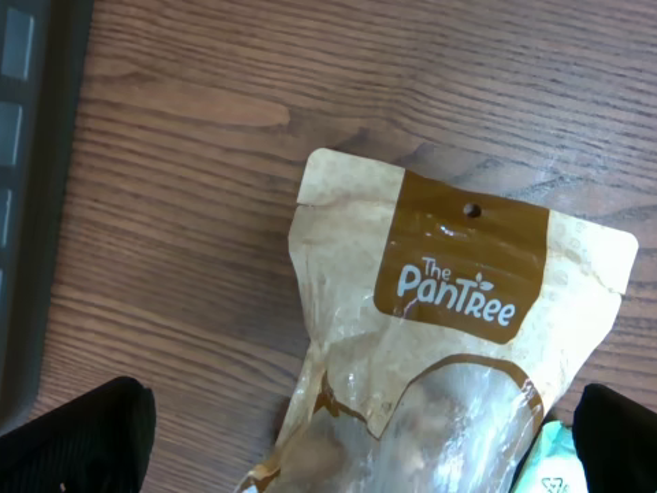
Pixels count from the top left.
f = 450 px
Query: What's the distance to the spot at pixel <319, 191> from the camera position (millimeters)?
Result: 199 millimeters
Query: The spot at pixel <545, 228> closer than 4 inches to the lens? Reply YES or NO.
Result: NO
